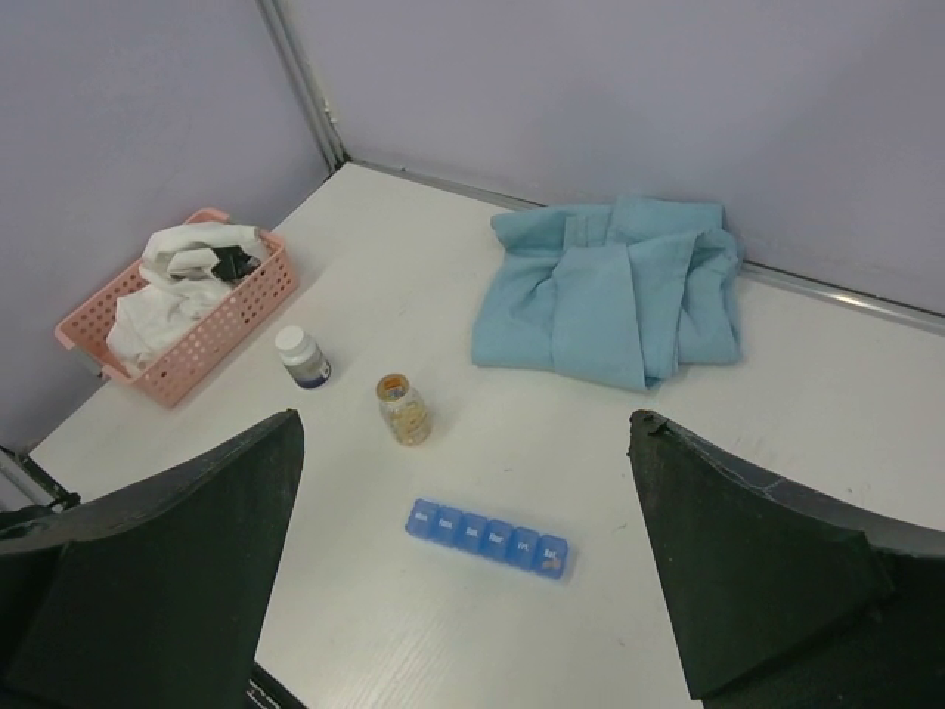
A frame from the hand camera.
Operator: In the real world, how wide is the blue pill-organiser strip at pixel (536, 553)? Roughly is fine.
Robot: 36 mm
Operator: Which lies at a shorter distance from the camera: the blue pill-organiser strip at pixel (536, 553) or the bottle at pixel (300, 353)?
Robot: The blue pill-organiser strip
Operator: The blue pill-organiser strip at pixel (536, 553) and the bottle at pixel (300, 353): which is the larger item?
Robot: The blue pill-organiser strip
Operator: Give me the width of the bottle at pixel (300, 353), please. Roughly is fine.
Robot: 48 mm
